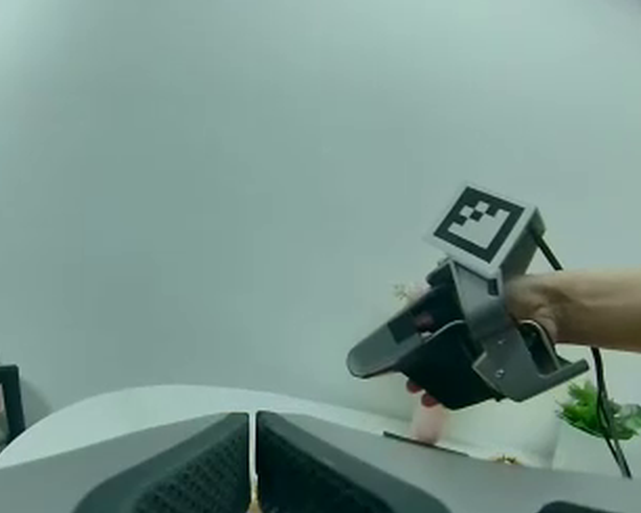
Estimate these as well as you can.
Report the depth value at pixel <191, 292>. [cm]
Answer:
65.2
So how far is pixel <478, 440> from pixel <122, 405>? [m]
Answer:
0.673
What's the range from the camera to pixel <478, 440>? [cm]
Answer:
59.8
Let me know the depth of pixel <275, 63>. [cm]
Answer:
69.8
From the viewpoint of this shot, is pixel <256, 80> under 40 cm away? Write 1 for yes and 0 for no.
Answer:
0
